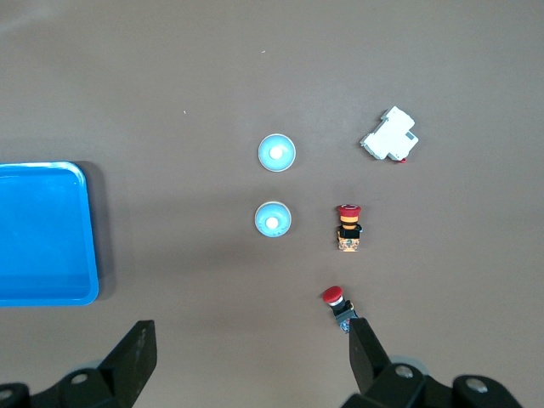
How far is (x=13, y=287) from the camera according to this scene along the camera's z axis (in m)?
0.631

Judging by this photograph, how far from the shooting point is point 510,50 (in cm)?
52.2

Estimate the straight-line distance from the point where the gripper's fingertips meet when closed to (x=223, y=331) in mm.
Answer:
504

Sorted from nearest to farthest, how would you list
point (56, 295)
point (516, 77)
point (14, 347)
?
point (516, 77) → point (56, 295) → point (14, 347)

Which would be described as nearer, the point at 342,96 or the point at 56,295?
the point at 342,96

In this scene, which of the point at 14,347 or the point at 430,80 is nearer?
the point at 430,80

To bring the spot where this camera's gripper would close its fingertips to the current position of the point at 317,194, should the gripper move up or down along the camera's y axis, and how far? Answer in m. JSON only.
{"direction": "up", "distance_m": 0.079}

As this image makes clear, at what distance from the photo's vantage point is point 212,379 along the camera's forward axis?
0.644m

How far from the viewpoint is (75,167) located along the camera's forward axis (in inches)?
22.01

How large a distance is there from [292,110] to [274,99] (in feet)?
0.119

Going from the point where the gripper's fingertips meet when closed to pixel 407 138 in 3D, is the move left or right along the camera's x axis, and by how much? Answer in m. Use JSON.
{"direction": "right", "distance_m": 0.223}

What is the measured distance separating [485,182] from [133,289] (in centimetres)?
66.4

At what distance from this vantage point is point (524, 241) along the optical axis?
569mm

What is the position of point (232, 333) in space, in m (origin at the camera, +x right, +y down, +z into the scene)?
(-0.079, 0.245, 0.626)

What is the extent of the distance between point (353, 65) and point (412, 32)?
0.106 metres

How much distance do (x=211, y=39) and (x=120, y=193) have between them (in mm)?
313

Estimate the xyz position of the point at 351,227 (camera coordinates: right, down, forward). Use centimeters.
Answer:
(13.1, 3.7, 55.6)

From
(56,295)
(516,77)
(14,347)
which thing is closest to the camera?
(516,77)

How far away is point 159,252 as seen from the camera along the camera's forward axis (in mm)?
608

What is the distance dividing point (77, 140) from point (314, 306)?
522mm

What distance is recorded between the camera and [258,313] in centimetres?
61.7

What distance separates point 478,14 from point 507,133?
0.196 m

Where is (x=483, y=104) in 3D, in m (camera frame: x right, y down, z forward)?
(0.345, -0.167, 0.537)

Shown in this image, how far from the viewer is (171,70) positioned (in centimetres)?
55.6

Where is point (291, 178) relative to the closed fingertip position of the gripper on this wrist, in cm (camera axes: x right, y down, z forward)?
(4.2, -10.6, 41.1)

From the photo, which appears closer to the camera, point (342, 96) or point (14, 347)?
point (342, 96)

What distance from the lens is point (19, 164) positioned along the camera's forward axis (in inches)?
22.13
